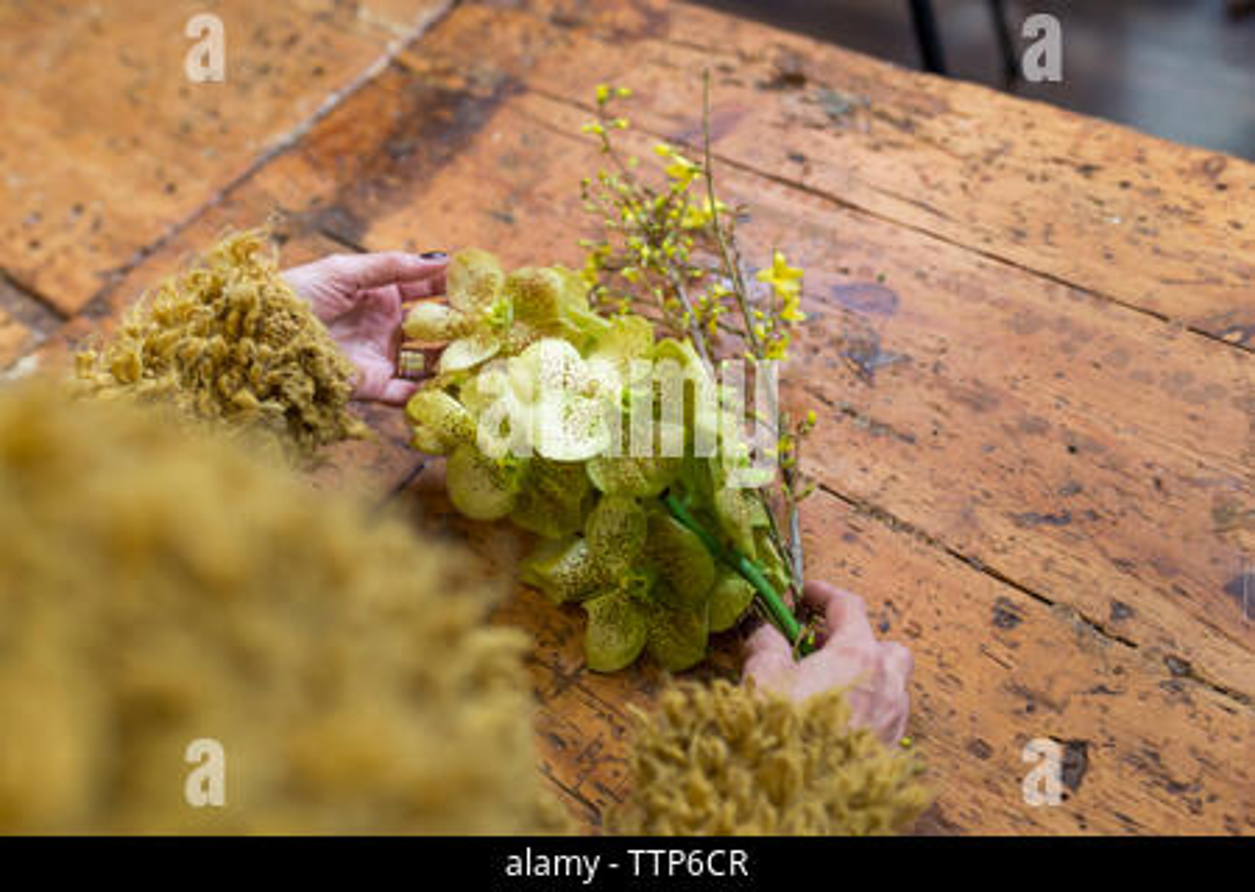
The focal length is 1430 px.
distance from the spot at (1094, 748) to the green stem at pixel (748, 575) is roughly 206 millimetres
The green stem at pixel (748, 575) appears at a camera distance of 802 millimetres.
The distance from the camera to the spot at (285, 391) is 814 millimetres.
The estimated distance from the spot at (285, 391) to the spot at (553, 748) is 252 millimetres.
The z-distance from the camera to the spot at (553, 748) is 794 millimetres.
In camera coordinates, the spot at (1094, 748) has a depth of 768 millimetres.
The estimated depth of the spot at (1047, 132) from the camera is 1028 millimetres.
